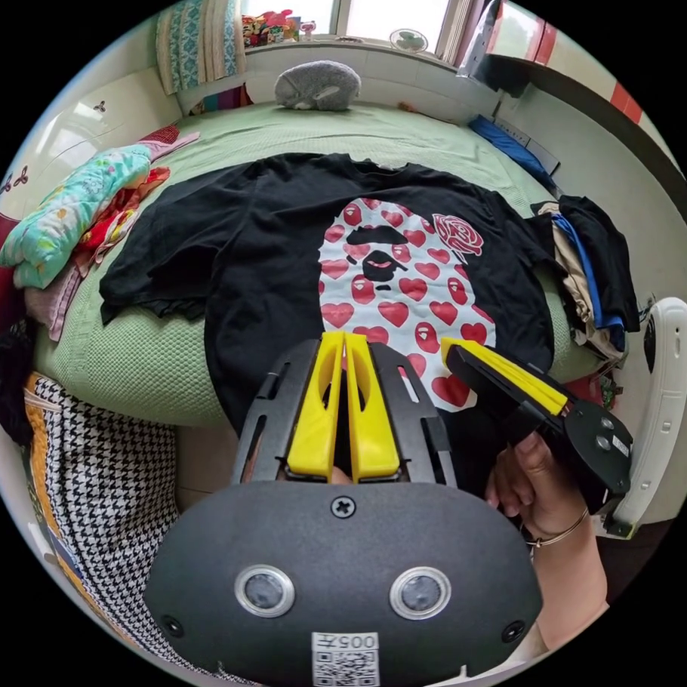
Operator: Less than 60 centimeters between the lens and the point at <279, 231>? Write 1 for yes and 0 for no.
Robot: 1
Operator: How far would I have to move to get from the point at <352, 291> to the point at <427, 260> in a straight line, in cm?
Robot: Somewhere around 16.1 centimeters.
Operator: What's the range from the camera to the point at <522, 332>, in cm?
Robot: Maybe 30.5 centimeters.
